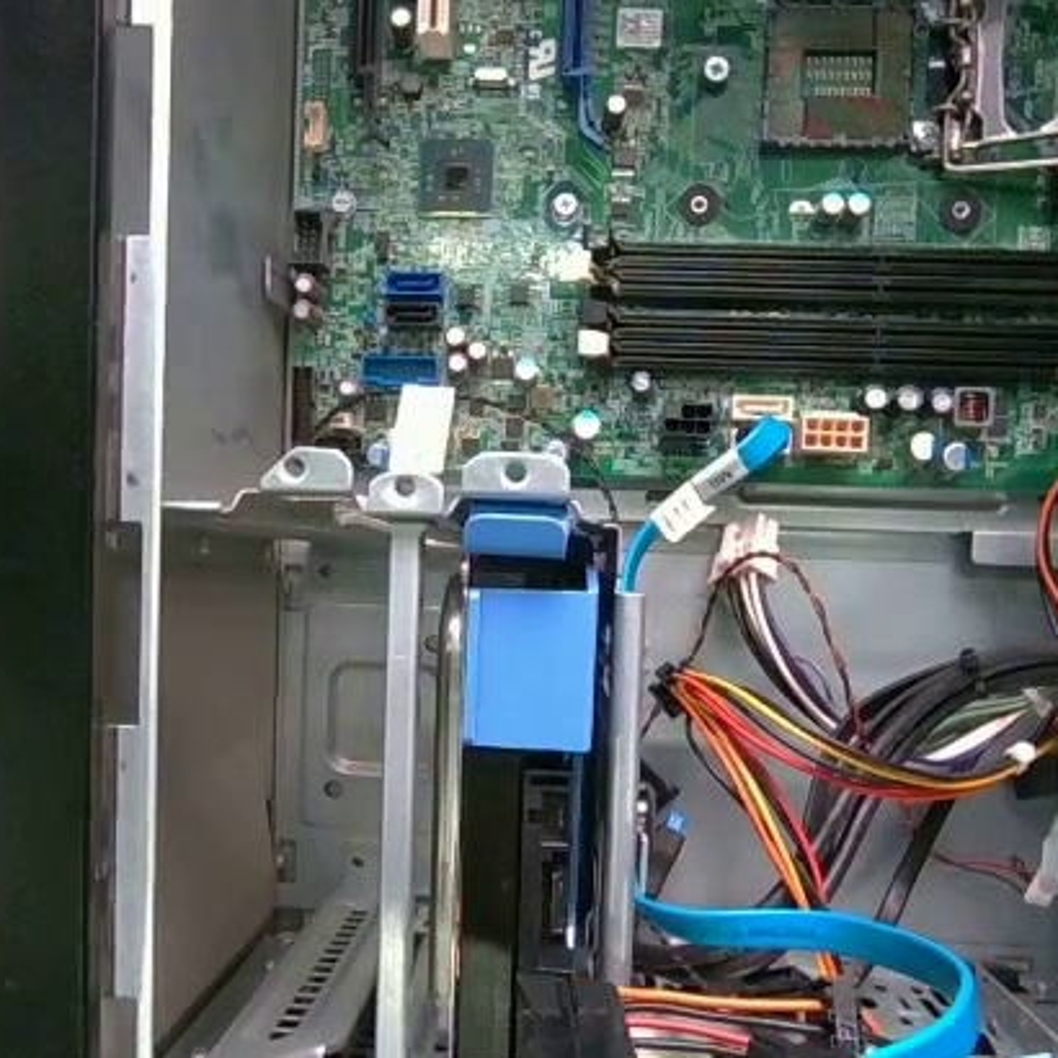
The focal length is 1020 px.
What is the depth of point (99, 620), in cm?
16.0
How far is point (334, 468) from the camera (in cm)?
16.9
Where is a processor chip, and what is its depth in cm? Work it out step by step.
Pixel: (837, 60)
Opposite edges: (767, 72), (912, 72)
Apparent span = 912 - 767 = 145 px
Actual span: about 4.2 cm
Depth = focal length * actual span / apparent span = 1020 * 4.2 / 145 = 29.5 cm
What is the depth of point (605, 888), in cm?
18.2
